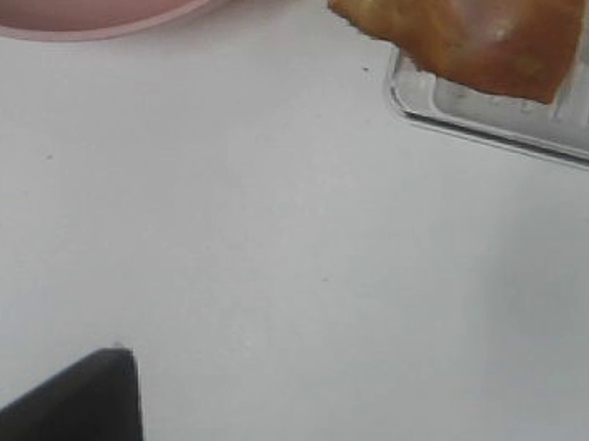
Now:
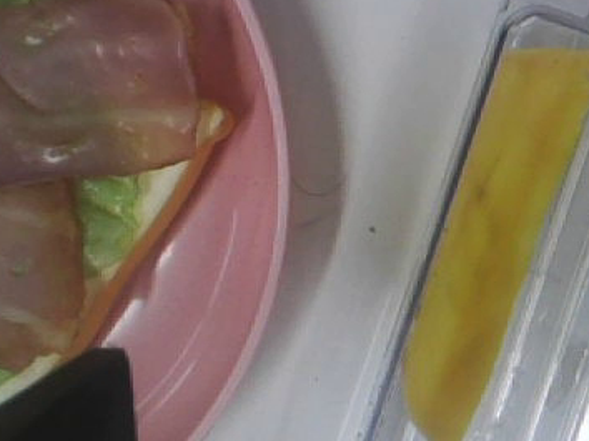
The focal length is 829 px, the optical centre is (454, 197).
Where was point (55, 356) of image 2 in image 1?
out of view
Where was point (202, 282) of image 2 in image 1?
out of view
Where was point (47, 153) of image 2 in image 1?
out of view
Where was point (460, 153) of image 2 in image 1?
out of view
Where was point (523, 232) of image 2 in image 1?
out of view
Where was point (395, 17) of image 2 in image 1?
out of view
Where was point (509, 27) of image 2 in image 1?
out of view
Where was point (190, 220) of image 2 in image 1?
out of view
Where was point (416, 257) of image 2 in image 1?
out of view
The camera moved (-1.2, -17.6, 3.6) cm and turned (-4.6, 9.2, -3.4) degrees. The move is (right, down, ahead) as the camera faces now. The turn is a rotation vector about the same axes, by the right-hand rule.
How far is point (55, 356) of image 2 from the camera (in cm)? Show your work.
Match in image 1: out of view, so can't triangulate
Depth ≈ 20.6 cm
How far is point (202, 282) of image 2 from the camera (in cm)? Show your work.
Match in image 1: out of view, so can't triangulate
Depth ≈ 22.7 cm
